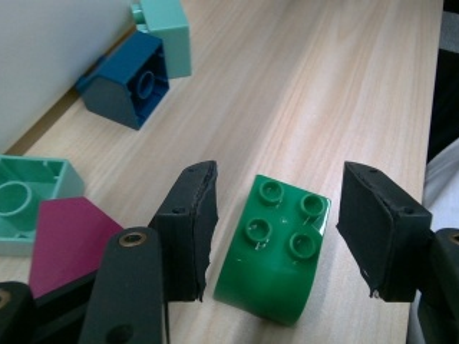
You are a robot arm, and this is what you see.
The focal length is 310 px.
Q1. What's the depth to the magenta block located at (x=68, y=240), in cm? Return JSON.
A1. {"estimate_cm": 9.3}

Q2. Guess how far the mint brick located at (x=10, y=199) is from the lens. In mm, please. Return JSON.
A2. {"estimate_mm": 110}

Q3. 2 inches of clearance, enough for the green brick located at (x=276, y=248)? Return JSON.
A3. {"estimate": true}

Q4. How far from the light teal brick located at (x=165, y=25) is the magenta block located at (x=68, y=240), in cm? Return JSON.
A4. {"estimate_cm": 10.3}

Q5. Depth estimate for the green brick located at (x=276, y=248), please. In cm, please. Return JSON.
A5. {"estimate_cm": 11.2}

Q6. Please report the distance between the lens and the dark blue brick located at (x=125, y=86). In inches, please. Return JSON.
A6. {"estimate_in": 5.0}

